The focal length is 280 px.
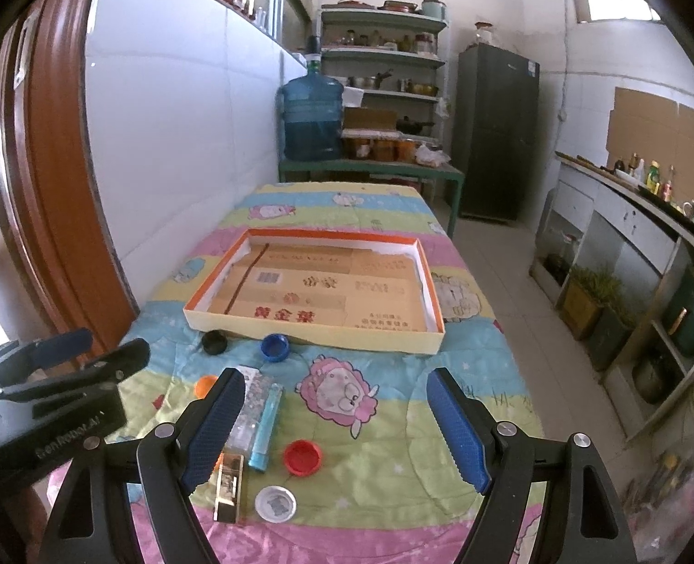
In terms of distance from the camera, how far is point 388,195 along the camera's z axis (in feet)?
2.546

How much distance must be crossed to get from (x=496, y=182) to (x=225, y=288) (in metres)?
2.239

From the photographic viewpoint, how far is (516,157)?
5.963 feet

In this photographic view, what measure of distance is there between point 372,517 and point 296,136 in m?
1.282

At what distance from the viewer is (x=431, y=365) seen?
0.953 ft

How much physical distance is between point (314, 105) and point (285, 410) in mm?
1175

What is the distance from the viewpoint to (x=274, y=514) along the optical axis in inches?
6.11

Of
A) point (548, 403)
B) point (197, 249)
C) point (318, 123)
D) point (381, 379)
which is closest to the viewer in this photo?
point (381, 379)

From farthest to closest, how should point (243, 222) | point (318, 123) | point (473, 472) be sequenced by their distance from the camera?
point (318, 123)
point (243, 222)
point (473, 472)

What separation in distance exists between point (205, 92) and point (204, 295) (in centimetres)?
46.0

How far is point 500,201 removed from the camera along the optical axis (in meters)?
2.045

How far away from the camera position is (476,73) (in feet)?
4.803

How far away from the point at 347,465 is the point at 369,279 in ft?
0.862

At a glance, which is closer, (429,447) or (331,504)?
(331,504)

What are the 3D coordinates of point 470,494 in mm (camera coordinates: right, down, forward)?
(105, 173, 169)

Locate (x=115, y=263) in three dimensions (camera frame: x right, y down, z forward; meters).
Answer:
(-0.317, -0.030, 0.295)

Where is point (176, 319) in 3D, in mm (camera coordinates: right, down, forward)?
(-224, 48, 324)

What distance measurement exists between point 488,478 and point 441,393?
0.044m

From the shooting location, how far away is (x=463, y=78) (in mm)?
1650

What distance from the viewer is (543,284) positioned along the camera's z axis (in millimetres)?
1330

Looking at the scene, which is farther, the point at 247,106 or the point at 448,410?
the point at 247,106

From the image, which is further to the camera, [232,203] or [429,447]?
[232,203]

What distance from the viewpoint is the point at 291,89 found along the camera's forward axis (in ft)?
3.184
